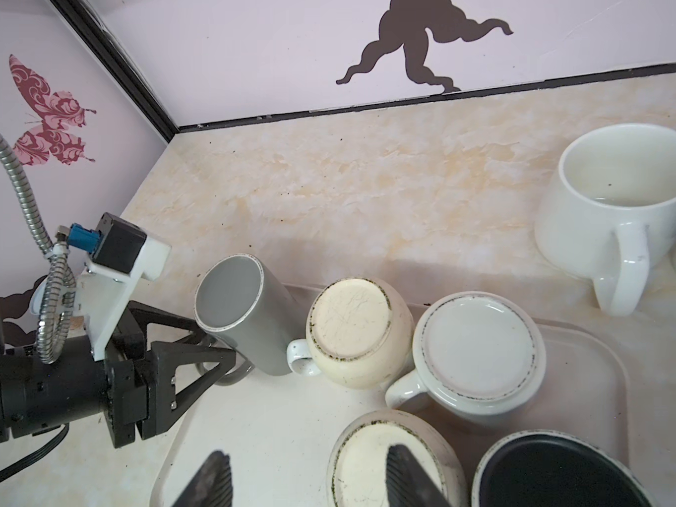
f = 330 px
In the image, which direction should the grey cylindrical mug near column 249, row 311 be nudged to increase its distance from the white ceramic mug near column 629, row 174, right or left? Answer in JSON. -> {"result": "left"}
Drawing a vertical line through the white ceramic mug near column 629, row 174, how many of the grey cylindrical mug near column 249, row 311 and the white ceramic mug near column 629, row 174 lie strictly to its left in the picture: one or none? Answer in JSON. -> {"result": "one"}
